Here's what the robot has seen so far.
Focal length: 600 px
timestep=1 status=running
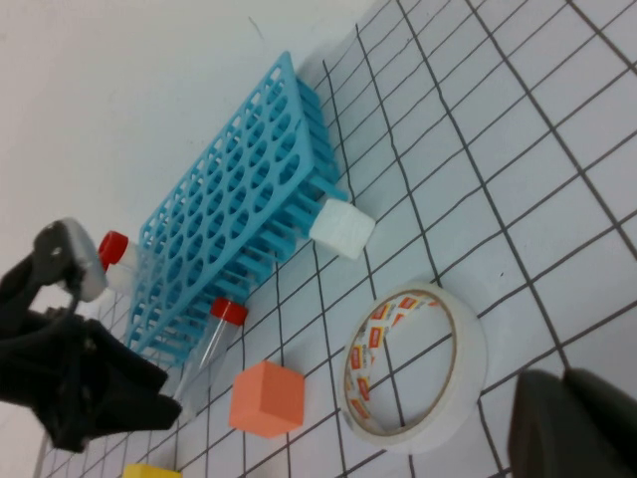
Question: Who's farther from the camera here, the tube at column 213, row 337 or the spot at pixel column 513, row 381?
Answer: tube at column 213, row 337

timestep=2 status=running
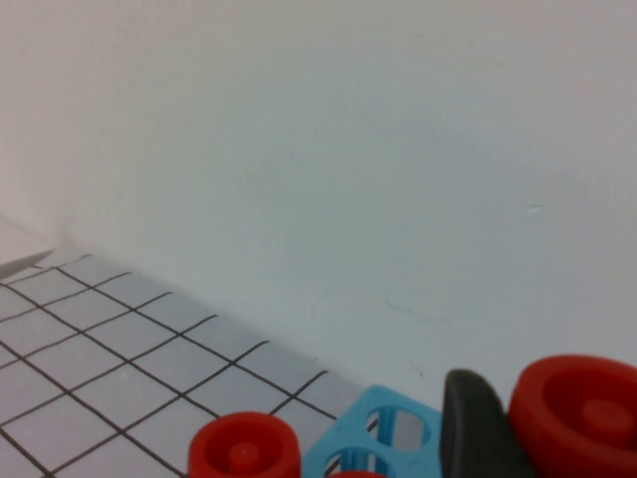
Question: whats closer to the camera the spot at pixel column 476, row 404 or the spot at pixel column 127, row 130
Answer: spot at pixel column 476, row 404

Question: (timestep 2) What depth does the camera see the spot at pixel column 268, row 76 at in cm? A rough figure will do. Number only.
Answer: 30

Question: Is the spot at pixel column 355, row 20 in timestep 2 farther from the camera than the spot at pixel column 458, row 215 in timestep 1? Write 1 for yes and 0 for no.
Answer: 0

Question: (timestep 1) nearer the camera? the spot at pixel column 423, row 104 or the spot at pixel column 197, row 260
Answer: spot at pixel column 423, row 104

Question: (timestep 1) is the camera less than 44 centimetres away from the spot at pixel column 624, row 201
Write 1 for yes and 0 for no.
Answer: 1

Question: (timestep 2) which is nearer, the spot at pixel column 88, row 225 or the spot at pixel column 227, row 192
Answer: spot at pixel column 227, row 192

